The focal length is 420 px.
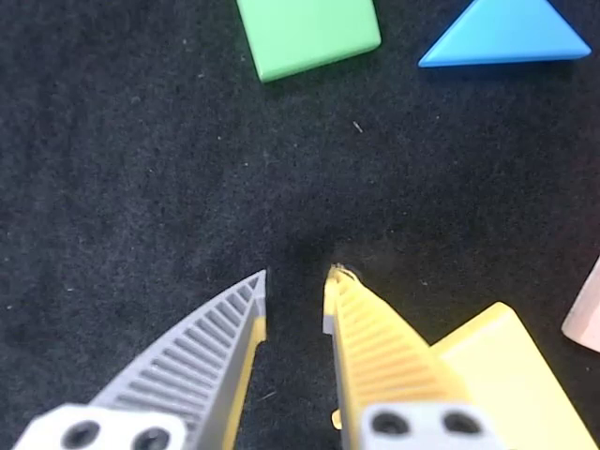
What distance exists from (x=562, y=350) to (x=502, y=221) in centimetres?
5.0

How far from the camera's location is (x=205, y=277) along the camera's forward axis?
0.148 m

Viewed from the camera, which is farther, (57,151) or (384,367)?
(57,151)

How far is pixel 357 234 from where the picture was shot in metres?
0.143

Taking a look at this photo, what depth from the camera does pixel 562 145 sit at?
138mm

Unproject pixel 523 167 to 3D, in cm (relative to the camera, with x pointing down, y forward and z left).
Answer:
(-1.9, 13.9, -7.3)

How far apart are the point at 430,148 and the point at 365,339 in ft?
0.228

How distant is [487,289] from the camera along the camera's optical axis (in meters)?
0.144

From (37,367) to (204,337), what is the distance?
9.7 cm

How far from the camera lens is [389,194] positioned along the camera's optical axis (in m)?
0.141

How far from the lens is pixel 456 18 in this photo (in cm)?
13.5

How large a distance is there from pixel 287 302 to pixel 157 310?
4.7 centimetres

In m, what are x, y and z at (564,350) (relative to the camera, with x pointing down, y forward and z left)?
(0.043, 0.145, -0.091)

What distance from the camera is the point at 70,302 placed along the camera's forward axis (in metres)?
0.151

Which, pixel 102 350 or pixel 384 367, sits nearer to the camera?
pixel 384 367

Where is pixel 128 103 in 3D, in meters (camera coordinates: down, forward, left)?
(-0.040, 0.141, 0.057)

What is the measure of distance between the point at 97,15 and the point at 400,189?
115 mm

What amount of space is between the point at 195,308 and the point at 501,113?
0.397ft

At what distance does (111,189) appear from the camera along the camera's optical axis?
14.5 cm

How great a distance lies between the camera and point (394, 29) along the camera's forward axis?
13.6cm
